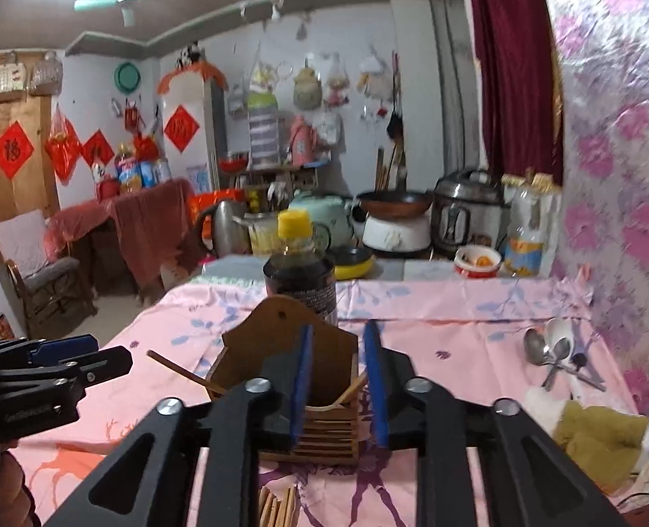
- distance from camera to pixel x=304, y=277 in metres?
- 0.278 m
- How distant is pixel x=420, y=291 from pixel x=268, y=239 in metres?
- 0.557 m
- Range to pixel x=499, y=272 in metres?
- 0.638 m
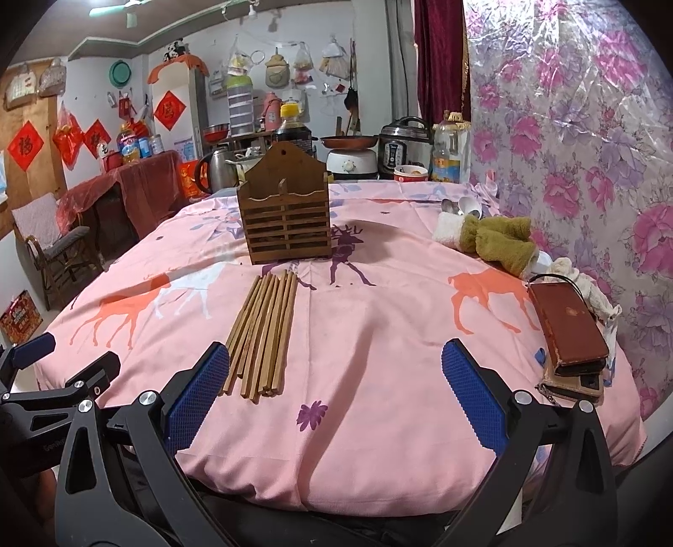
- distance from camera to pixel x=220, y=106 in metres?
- 2.132 m
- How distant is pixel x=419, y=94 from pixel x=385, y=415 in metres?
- 1.299 m
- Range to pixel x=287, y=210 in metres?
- 0.394 m
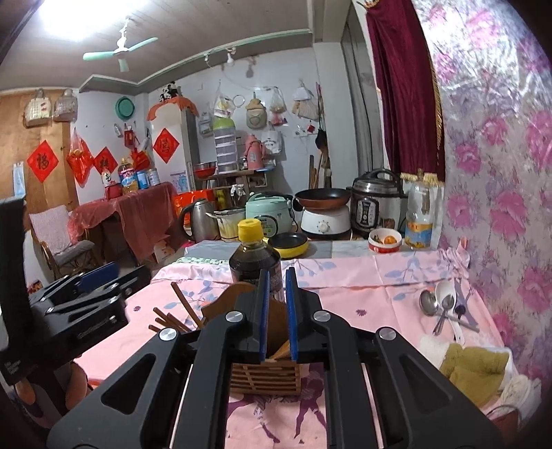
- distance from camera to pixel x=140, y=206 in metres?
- 1.590 m
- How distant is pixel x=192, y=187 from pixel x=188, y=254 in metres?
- 1.748 m
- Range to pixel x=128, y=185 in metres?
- 1.521 m
